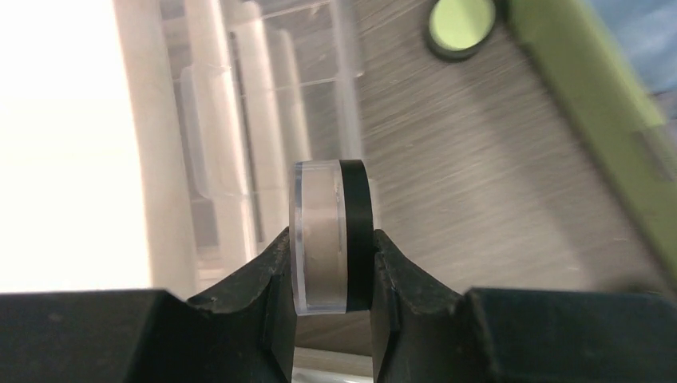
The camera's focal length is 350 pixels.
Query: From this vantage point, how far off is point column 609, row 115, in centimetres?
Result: 21.3
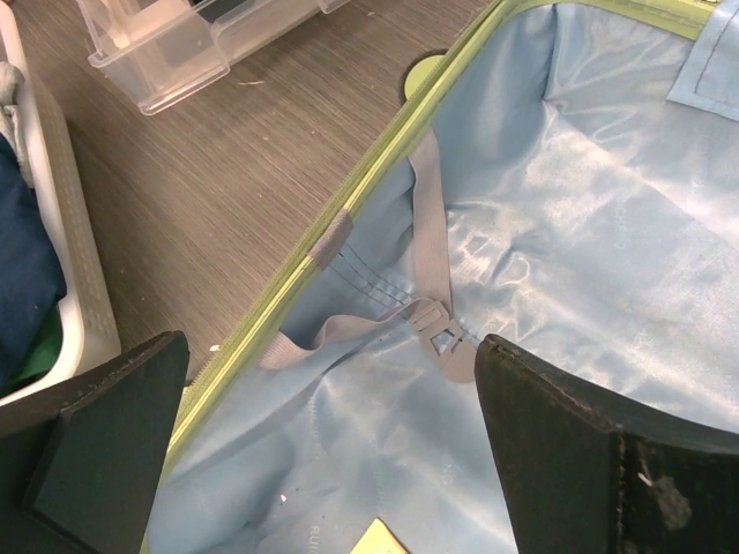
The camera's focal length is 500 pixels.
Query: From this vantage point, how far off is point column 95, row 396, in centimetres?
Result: 9.1
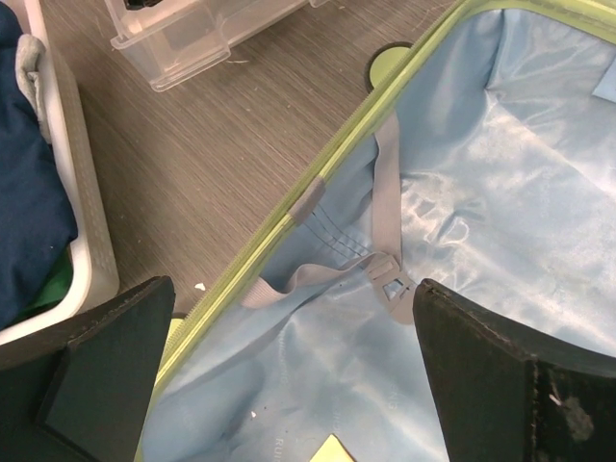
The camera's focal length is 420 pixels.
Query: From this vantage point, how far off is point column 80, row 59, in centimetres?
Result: 48.5
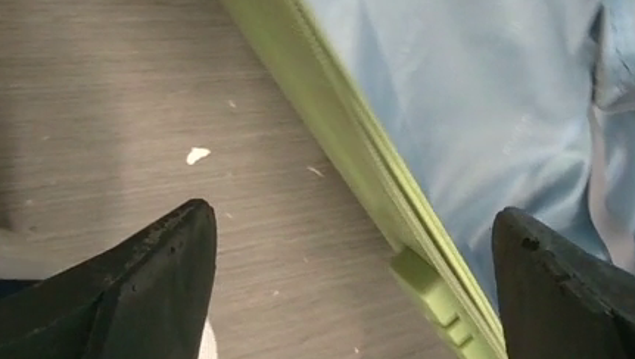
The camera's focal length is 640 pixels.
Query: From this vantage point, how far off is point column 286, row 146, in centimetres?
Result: 31.2
